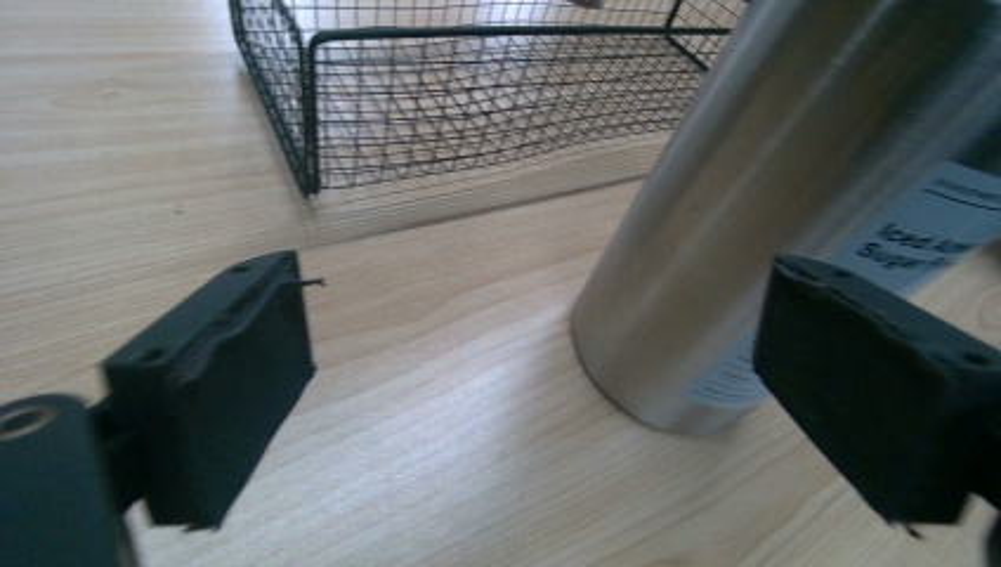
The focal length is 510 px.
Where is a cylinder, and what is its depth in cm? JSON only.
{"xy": [846, 109], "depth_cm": 11.1}
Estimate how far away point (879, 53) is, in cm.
10.4
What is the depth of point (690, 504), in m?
0.188
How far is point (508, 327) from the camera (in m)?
0.220
